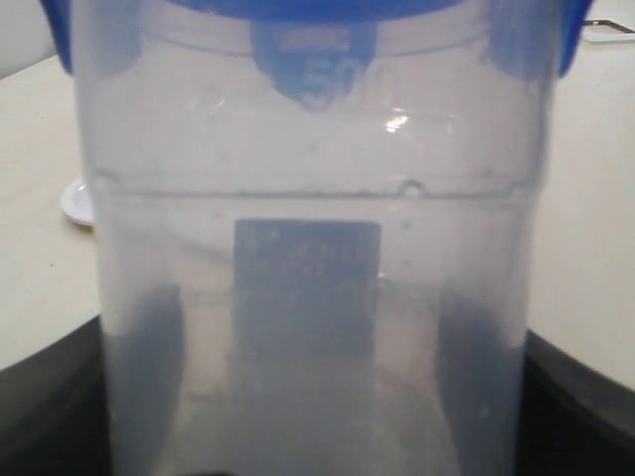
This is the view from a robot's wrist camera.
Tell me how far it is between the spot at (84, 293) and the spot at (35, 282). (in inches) 1.2 in.
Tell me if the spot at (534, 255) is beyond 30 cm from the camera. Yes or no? No.
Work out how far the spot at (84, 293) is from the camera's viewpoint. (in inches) 9.5 in.
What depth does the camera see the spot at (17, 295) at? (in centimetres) 24.3 cm.
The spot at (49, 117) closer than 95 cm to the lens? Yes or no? Yes.
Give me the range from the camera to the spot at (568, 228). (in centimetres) 27.4 cm.
